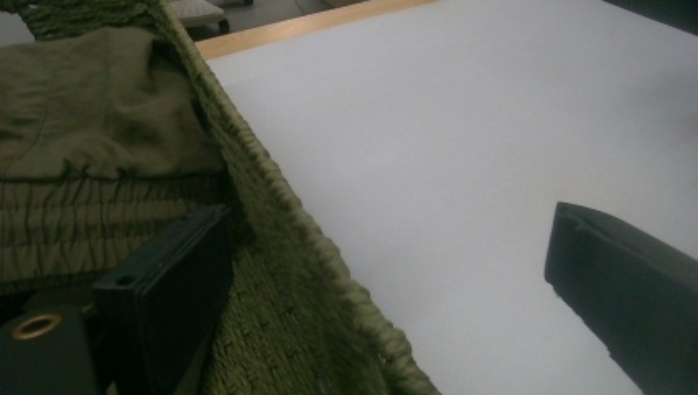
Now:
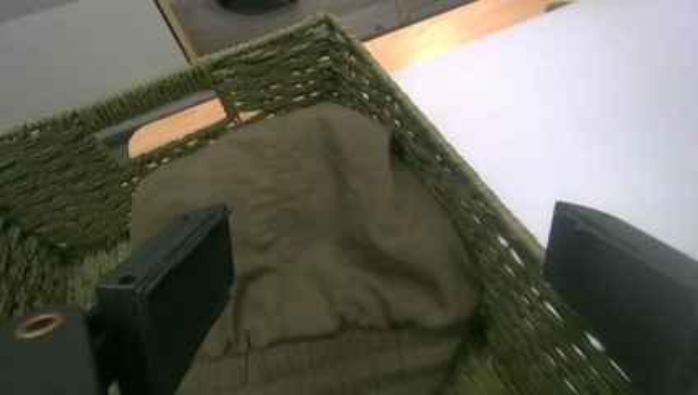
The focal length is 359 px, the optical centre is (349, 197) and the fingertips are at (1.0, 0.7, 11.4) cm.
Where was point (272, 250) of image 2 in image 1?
[29, 127]
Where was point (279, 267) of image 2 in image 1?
[31, 139]
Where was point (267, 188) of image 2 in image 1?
[41, 81]
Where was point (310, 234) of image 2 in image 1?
[80, 123]
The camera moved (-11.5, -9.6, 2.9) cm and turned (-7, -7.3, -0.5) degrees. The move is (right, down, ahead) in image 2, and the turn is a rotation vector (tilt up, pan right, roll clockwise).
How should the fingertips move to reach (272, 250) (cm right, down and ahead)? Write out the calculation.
In image 1: (29, 127)
Lens distortion: small
Corrected for the turn = (29, 127) rotated by (7, 7.3, 0.5) degrees = (96, 87)
Disparity in x = 96 - 272 = -176 px
Pixels from centre = 96 - 349 = -253 px
Depth = (focal length * move right - pixels from centre * move ahead) / disparity = (359 * (-11.5) - (-253) * 2.9) / (-176) = (-4128.5 - (-733.7)) / (-176) = -3394.8 / (-176) = 19.3 cm
Right of the camera = (x - centre x) * depth / focal length = (272 - 349) * 19.3 / 359 = -4.1 cm
Down from the camera = (y - centre y) * depth / focal length = (250 - 197) * 19.3 / 359 = 2.8 cm
Offset = (right, down, depth) - fingertips = (-4.1, 2.8, 19.3) - (1.0, 0.7, 11.4) = (-5.1, 2.1, 7.9) cm
Between the fingers? no
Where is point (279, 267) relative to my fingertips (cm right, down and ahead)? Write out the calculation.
In image 1: (31, 139)
Lens distortion: small
Corrected for the turn = (31, 139) rotated by (7, 7.3, 0.5) degrees = (99, 98)
Disparity in x = 99 - 279 = -180 px
Pixels from centre = 99 - 349 = -250 px
Depth = (focal length * move right - pixels from centre * move ahead) / disparity = (359 * (-11.5) - (-250) * 2.9) / (-180) = (-4128.5 - (-725)) / (-180) = -3403.5 / (-180) = 18.9 cm
Right of the camera = (x - centre x) * depth / focal length = (279 - 349) * 18.9 / 359 = -3.7 cm
Down from the camera = (y - centre y) * depth / focal length = (267 - 197) * 18.9 / 359 = 3.7 cm
Offset = (right, down, depth) - fingertips = (-3.7, 3.7, 18.9) - (1.0, 0.7, 11.4) = (-4.7, 3.0, 7.5) cm
Between the fingers? no
